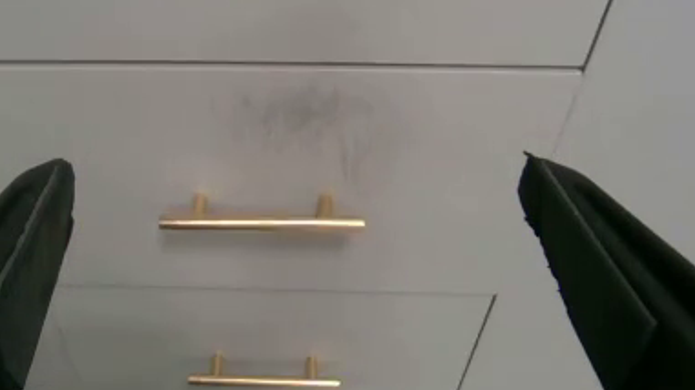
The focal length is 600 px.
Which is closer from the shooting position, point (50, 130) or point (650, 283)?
point (650, 283)

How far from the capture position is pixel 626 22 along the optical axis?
1.224 feet

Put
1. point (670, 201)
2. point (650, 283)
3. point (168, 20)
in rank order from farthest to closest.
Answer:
point (670, 201)
point (168, 20)
point (650, 283)

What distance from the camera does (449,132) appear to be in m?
0.418

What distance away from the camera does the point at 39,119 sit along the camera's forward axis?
37.2 cm

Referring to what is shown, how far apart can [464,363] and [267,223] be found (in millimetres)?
319

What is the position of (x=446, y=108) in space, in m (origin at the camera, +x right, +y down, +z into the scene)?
(0.062, -0.057, 0.404)

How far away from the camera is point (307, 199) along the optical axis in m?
0.450

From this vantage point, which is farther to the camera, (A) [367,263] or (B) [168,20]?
(A) [367,263]

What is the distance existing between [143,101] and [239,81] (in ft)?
0.214

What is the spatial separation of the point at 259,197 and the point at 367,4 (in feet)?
0.550

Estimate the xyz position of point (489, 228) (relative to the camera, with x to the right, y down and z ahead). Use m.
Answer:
(0.109, 0.027, 0.493)

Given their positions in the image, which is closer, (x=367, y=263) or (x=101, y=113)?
(x=101, y=113)

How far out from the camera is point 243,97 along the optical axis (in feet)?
1.244

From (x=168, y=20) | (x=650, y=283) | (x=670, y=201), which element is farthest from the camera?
(x=670, y=201)

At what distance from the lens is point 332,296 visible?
1.771 ft

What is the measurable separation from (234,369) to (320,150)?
314 millimetres

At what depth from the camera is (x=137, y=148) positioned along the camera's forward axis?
39.9 cm

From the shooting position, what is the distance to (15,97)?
35.8 centimetres

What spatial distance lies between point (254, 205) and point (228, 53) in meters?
0.132

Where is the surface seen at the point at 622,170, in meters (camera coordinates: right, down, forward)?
(0.195, -0.018, 0.461)

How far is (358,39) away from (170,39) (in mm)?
113

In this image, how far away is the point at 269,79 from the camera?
1.219 ft
